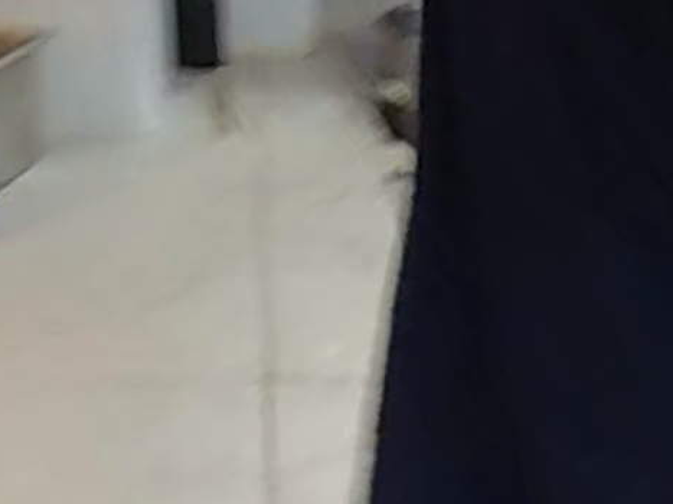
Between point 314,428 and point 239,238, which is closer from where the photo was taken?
point 314,428

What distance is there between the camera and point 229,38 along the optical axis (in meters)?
1.679

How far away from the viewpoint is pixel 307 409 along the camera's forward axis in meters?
0.739

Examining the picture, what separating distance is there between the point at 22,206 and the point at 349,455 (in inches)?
22.87

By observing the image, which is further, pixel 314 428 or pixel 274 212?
pixel 274 212

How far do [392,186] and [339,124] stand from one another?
12.73 inches

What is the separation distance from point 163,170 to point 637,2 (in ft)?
3.830

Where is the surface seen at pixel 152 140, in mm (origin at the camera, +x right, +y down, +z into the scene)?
(-244, -147, 1364)

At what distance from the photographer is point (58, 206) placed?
123.7 centimetres

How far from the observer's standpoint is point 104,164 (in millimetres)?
1319

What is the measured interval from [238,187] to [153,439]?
0.690m

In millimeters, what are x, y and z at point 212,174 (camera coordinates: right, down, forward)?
(-169, -105, 1411)

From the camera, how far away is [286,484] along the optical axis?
69.8 cm

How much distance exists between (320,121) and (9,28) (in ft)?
1.595

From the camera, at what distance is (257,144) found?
4.703ft

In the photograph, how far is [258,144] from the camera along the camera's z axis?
1.436 metres

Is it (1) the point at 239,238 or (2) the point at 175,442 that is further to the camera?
(1) the point at 239,238

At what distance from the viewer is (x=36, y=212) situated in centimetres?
118.1

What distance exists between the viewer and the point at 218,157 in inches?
56.04

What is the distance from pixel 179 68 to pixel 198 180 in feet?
0.694

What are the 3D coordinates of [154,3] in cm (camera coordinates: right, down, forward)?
(-23.5, -32.0, 134.6)
